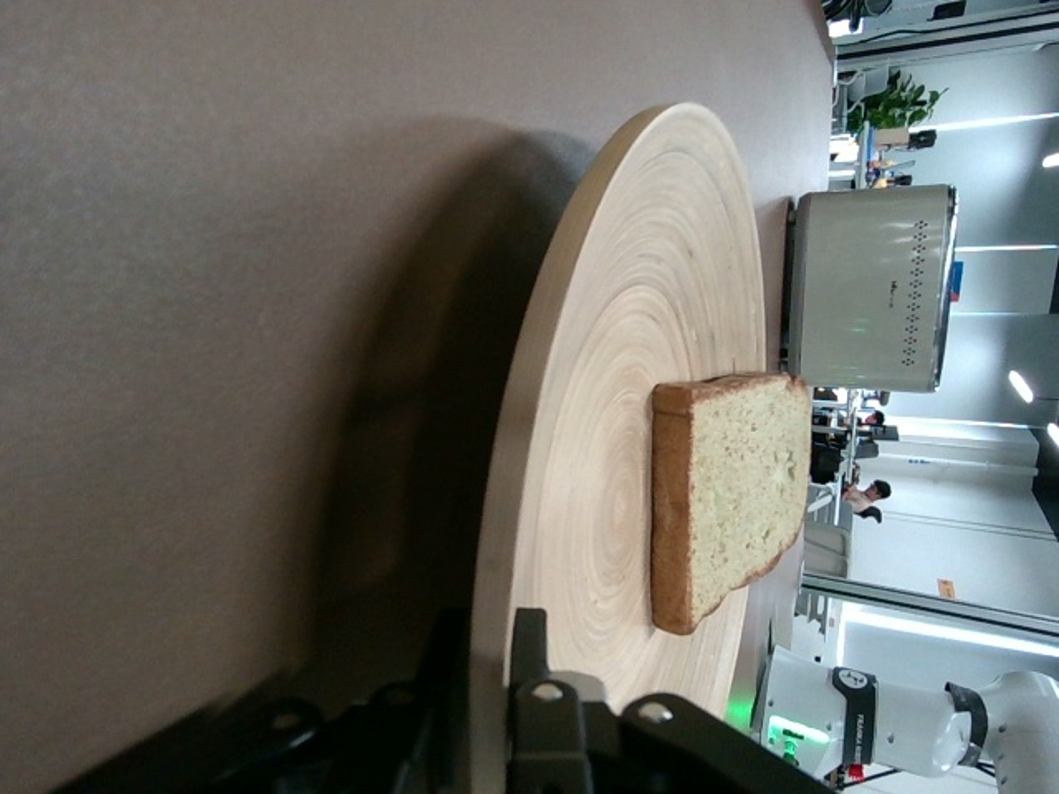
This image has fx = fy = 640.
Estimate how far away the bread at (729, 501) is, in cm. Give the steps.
Physical size: about 10.6 cm
Opposite edges: (729, 590), (731, 376)
Size in pixels = sqrt((731 - 729)^2 + (590 - 376)^2) = 214 px
Depth = focal length * physical size / size in pixels = 640 * 10.6 / 214 = 31.7 cm
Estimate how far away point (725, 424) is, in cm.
29.8
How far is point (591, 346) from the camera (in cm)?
20.9
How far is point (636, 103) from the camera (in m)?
0.290
